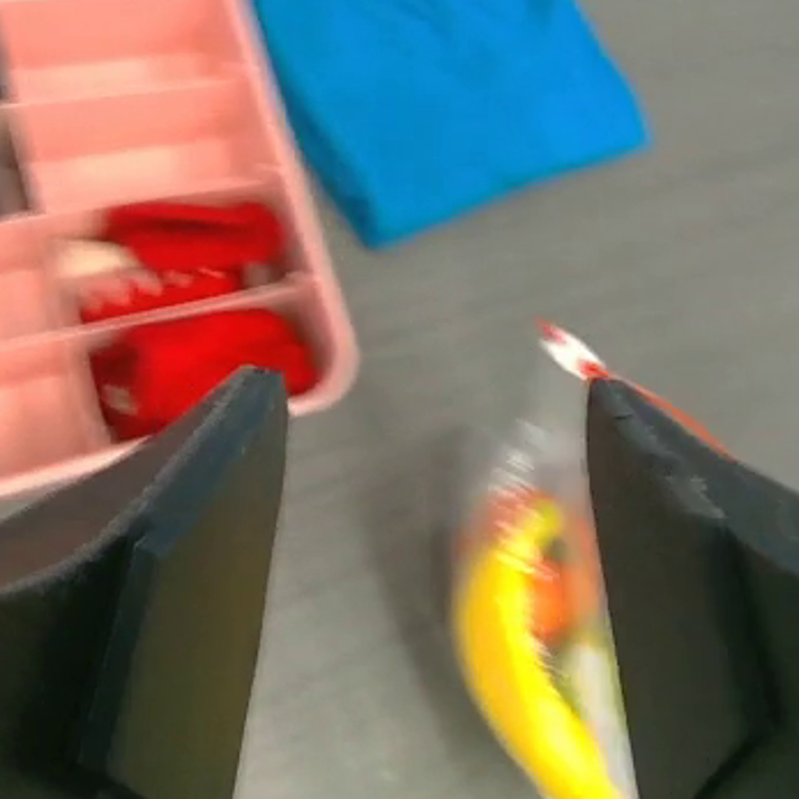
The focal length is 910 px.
How far must you still advance to be level with the yellow banana at (539, 728) in inches?
approx. 0.8 in

Is the yellow banana at (539, 728) left or right of the robot hand?
right

